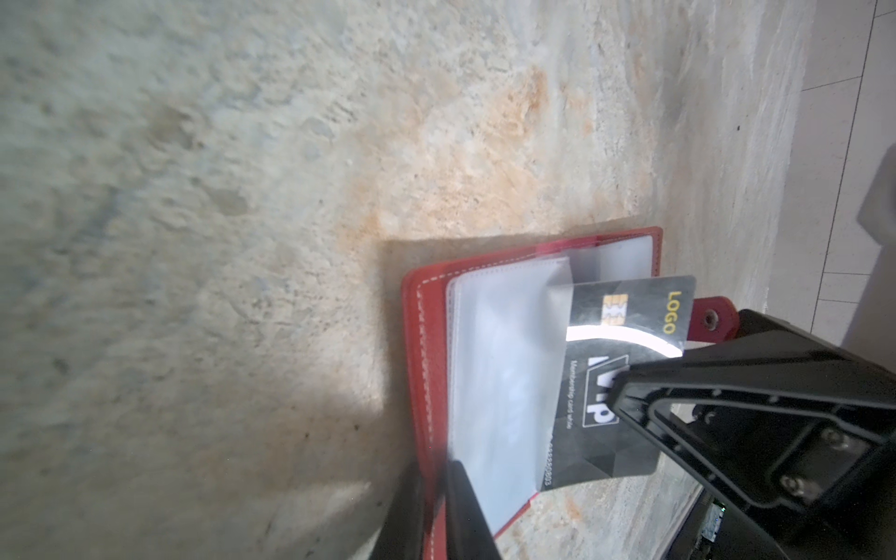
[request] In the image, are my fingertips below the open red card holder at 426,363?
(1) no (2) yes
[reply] (2) yes
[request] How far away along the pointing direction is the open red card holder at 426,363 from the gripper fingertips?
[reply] 0.3 inches
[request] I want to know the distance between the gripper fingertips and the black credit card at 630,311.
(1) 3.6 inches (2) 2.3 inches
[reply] (1) 3.6 inches
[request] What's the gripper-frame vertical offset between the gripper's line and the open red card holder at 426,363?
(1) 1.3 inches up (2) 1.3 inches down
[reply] (1) 1.3 inches up
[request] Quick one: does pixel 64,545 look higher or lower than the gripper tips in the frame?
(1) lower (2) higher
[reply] (1) lower
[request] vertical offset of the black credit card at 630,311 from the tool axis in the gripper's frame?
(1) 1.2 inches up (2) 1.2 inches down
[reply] (1) 1.2 inches up
